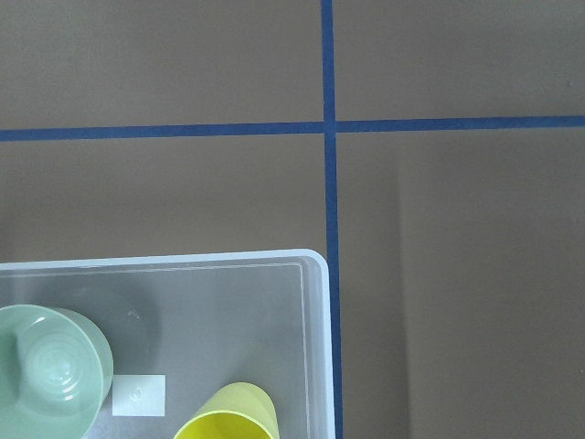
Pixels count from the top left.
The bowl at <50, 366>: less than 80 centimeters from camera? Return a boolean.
True
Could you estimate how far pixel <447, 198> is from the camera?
About 35.9 centimeters
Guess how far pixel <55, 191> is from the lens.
About 36.4 centimeters
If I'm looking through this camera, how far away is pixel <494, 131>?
About 36.0 centimeters
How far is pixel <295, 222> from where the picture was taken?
About 36.1 centimeters
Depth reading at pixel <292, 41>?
About 36.3 centimeters
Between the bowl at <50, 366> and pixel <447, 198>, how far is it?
About 36.1 centimeters
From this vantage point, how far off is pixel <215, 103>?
About 36.3 centimeters
